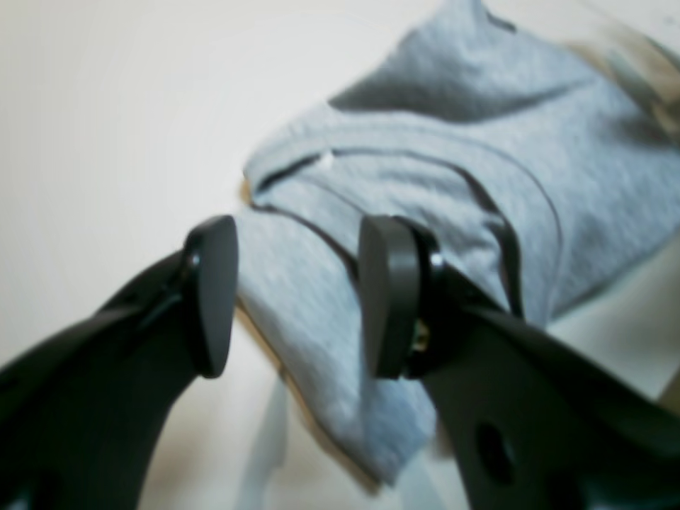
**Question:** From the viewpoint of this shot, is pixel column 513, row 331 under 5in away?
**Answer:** Yes

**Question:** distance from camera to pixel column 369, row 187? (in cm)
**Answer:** About 20.5cm from the camera.

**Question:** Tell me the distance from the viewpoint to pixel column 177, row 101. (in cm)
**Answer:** Its depth is about 24.0cm.

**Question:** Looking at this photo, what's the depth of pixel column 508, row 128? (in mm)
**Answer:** Pixel column 508, row 128 sits about 218mm away.

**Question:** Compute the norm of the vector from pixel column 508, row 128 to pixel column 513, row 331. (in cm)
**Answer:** Around 18.0cm.

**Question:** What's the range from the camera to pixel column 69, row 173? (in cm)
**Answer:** 22.7cm or so.

